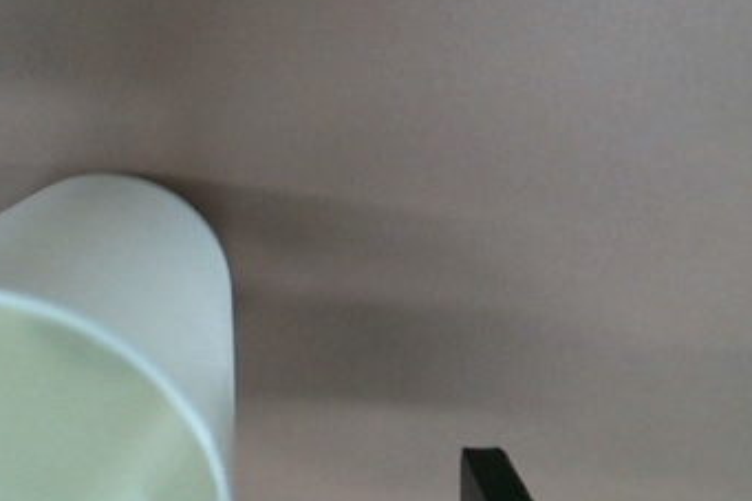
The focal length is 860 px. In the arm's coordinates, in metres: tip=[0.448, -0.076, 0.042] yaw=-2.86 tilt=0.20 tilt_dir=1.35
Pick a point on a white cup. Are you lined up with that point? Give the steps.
White cup: pixel (54, 349)
Where the gripper would land: (211, 464)
Offset right in the image ≈ -0.043 m
Offset up in the image ≈ 0.001 m
Image right, in the arm's axes = (cos(yaw), sin(yaw)) = (cos(-2.86), sin(-2.86)) = (-0.961, -0.278)
Image up, in the arm's axes = (-sin(yaw), cos(yaw)) = (0.278, -0.961)
Move = offset right × image right + offset up × image up = -0.043 × (-0.961, -0.278) + 0.001 × (0.278, -0.961) = (0.042, 0.011) m
Goal = tip + move = (0.448, -0.076) + (0.042, 0.011) = (0.490, -0.065) m
Length of the move = √(0.042² + 0.011²) = 0.043 m
Lined up (within 0.02 m)? 0.043 ≥ 0.02, so no
